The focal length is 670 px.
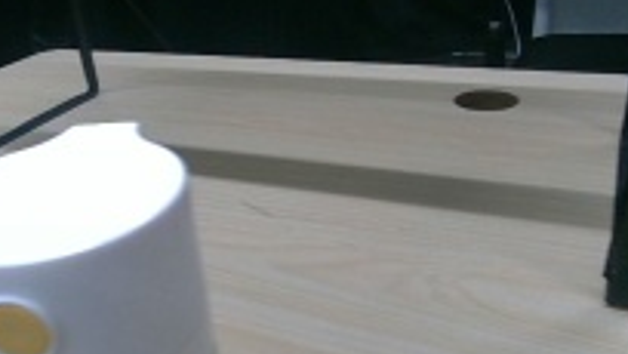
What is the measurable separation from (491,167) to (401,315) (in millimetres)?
208

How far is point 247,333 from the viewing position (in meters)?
0.38

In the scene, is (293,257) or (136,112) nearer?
(293,257)

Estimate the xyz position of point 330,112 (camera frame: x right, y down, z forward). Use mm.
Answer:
(15, -64, 689)

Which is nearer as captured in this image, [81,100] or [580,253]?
[580,253]

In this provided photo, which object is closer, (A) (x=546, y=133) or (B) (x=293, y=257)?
(B) (x=293, y=257)

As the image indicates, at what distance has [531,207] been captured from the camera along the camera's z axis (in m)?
0.49

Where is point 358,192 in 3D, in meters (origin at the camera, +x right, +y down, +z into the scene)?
(0.033, 0.013, 0.529)

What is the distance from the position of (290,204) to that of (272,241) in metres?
0.06

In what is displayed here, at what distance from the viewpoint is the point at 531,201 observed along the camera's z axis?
50.4 cm

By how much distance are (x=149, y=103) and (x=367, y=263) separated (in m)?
0.39

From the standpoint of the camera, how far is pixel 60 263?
0.14 m

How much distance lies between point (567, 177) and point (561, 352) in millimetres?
213

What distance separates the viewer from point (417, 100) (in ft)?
2.32

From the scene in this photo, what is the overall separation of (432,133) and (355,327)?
288 millimetres

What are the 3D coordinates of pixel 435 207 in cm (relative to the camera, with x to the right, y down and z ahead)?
(8.8, 2.3, 50.2)

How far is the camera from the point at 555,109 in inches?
26.41

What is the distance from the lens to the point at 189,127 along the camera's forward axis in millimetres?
663

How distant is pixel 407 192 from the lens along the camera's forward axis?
526 mm

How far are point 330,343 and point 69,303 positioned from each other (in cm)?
24.4

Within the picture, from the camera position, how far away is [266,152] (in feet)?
1.98
